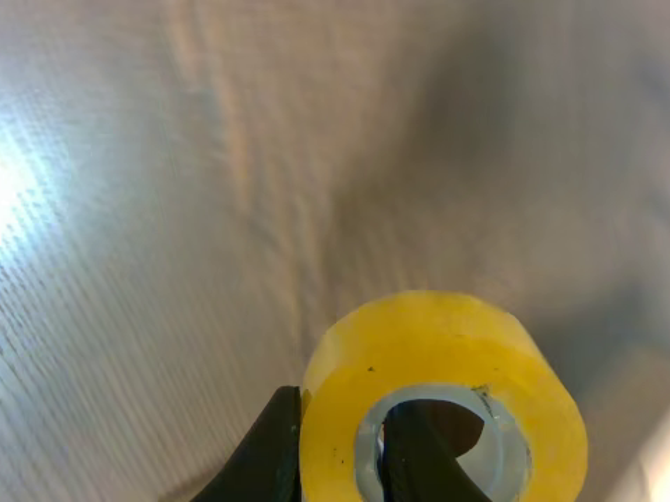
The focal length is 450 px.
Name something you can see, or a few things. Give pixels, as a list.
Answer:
- yellow tape roll (441,398)

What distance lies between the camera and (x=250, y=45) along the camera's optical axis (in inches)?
8.10

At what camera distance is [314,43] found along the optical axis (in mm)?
214

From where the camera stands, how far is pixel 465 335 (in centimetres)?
7.8

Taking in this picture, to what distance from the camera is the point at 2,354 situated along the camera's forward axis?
0.204 meters

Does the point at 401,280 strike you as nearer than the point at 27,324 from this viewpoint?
No

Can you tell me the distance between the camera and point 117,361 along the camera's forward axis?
8.64 inches

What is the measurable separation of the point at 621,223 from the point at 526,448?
275 millimetres

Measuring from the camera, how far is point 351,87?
22.4cm

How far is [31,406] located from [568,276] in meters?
0.315

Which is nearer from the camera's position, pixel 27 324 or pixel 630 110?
pixel 27 324

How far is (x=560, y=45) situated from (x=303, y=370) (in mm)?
235

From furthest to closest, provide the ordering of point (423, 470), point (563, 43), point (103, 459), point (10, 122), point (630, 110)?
point (630, 110) → point (563, 43) → point (103, 459) → point (10, 122) → point (423, 470)

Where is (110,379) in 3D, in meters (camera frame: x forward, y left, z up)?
(0.220, 0.109, -0.063)

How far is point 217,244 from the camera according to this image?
0.727 ft

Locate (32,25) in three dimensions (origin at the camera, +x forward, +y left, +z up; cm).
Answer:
(18.0, 12.0, 9.0)

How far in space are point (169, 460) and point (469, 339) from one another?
218 mm

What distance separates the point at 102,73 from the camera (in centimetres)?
19.1
